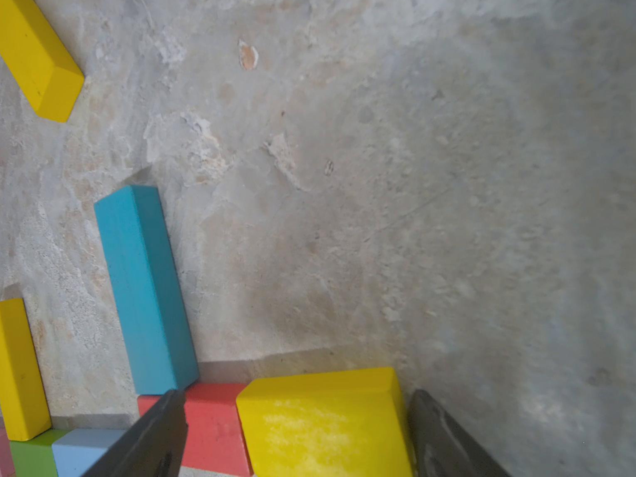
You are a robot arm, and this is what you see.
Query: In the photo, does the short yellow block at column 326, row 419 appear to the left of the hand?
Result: No
